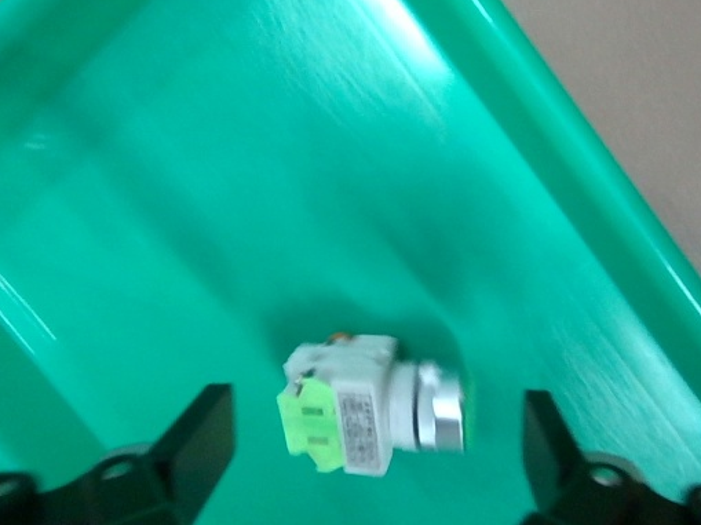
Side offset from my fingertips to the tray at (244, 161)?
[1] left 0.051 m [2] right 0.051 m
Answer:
1
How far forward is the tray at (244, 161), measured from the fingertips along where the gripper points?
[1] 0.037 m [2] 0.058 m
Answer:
1
